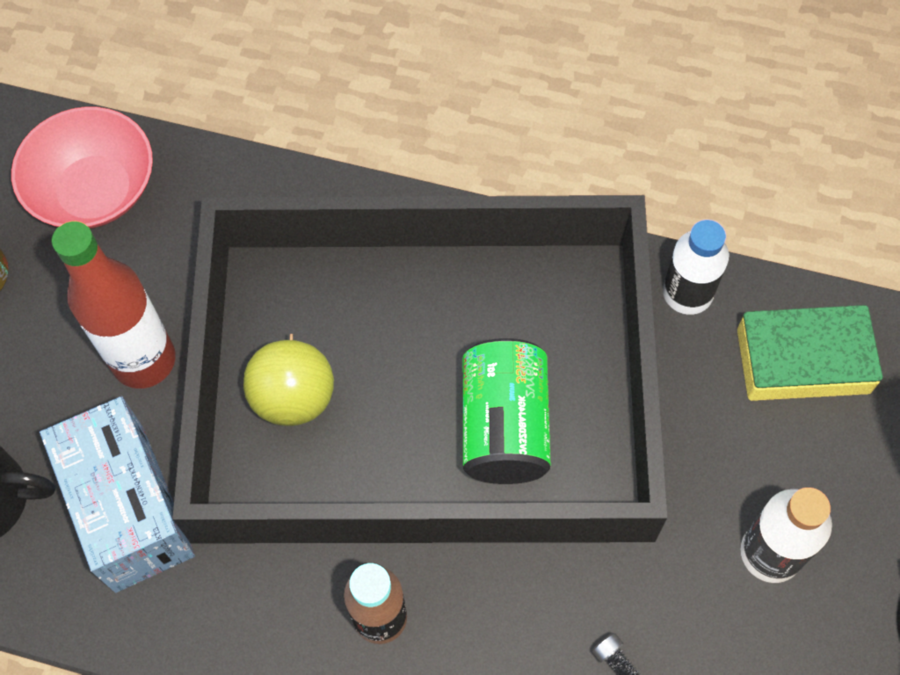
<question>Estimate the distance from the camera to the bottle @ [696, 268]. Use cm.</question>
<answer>111.7</answer>
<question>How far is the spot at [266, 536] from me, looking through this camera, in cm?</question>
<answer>108.8</answer>
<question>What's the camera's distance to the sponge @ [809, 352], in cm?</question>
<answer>113.5</answer>
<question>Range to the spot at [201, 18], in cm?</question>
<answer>210.2</answer>
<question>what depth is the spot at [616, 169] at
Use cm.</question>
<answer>197.5</answer>
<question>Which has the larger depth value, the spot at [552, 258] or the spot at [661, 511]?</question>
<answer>spot at [552, 258]</answer>
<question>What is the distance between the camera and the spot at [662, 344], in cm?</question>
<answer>117.9</answer>
